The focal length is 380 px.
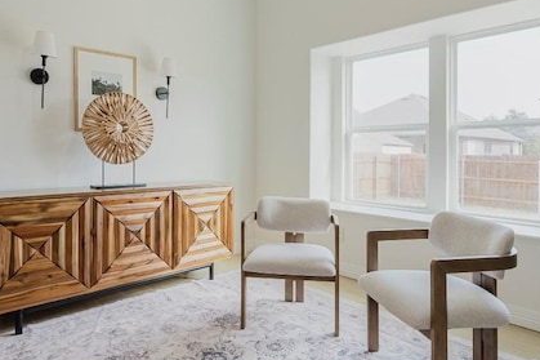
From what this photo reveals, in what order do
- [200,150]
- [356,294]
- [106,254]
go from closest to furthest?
[106,254] → [356,294] → [200,150]

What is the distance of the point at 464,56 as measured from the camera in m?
3.08

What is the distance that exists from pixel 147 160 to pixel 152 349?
1664 mm

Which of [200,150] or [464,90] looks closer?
[464,90]

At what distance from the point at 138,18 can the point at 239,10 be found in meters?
1.20

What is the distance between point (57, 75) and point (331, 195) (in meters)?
2.72

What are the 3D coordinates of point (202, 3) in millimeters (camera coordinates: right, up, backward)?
(-668, 1767, -3677)

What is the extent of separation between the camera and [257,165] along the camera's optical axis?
426 centimetres

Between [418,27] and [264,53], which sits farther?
[264,53]

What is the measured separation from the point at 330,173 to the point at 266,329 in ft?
6.47

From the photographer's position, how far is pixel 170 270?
2.96m

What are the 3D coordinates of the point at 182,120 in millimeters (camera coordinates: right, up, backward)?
(-836, 573, -3595)

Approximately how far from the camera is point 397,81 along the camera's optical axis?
138 inches

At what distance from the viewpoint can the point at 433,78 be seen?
3.18 meters

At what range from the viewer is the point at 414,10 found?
114 inches

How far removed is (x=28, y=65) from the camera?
105 inches

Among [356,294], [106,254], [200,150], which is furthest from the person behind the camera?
[200,150]

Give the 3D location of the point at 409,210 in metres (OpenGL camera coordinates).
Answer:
(1.24, -0.27, -3.43)

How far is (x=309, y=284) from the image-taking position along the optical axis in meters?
3.28

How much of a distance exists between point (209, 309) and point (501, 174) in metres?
2.39

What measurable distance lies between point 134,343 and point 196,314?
0.49 metres

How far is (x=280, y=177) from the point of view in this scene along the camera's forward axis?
402cm

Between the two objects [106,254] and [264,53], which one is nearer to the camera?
[106,254]
